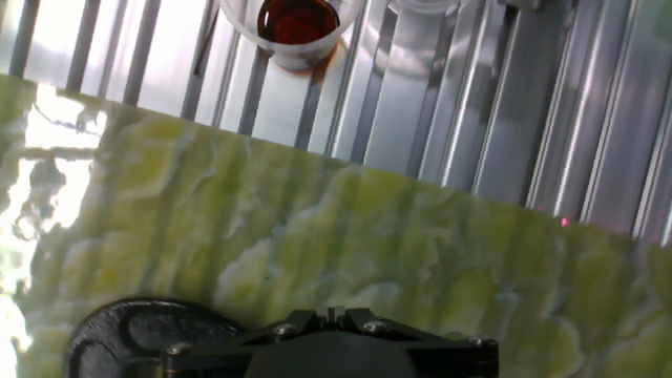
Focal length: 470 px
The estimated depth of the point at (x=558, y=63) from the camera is 12.3 in.
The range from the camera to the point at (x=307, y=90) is 12.2 in.
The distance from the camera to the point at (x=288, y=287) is 12.2 in.
